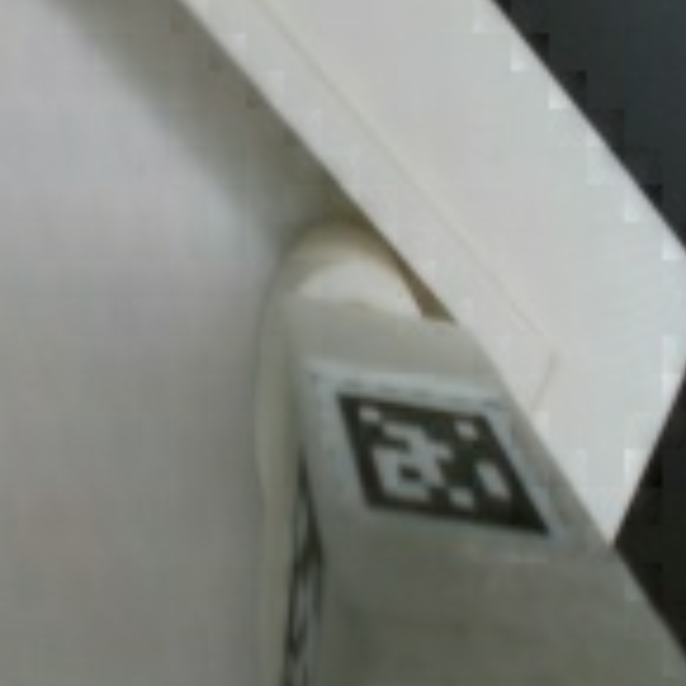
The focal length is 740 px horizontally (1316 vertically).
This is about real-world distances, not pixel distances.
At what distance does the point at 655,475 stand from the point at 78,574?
12.3 centimetres

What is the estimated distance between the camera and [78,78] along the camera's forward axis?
141mm

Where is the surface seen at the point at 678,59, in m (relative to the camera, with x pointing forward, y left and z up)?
(0.151, -0.066, 0.031)

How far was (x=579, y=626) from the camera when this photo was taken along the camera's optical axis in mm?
68

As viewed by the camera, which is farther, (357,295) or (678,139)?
(678,139)

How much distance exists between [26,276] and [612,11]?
0.387ft

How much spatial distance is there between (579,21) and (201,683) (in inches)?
4.29

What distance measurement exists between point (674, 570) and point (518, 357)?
0.211 feet

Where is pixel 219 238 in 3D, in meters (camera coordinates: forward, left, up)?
(0.147, 0.024, 0.011)

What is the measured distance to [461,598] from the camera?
6.6 cm

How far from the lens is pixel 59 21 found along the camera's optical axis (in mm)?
140

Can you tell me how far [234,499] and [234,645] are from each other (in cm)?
1.9

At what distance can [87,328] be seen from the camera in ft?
0.485

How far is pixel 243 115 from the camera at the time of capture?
14.4 centimetres

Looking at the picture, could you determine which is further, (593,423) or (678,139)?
(678,139)

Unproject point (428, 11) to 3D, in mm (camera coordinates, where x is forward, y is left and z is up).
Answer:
(118, -13, 29)

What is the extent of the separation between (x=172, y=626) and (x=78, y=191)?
0.054 metres

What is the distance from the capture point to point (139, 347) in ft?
0.489

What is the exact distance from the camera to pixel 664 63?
0.151 metres

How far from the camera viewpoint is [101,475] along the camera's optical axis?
15.2cm
